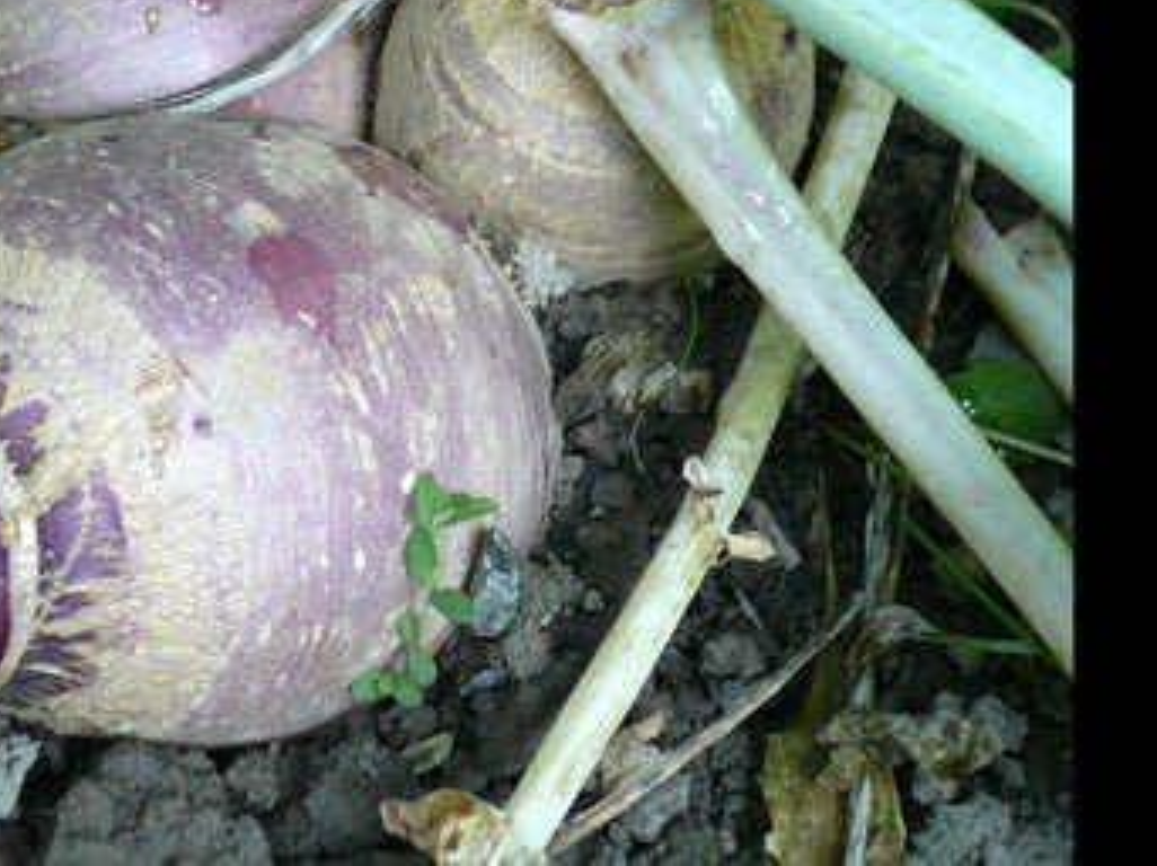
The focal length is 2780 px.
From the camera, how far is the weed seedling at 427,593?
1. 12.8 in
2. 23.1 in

2.

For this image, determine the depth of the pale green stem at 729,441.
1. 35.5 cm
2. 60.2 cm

2.

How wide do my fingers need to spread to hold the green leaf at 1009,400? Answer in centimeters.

1.7 cm

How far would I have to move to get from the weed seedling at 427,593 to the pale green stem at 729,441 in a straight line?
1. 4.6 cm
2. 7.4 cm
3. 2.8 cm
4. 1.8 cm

2.

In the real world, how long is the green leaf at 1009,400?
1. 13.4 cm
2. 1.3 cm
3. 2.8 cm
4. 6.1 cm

3.

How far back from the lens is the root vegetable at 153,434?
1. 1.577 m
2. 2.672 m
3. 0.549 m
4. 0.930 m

3.

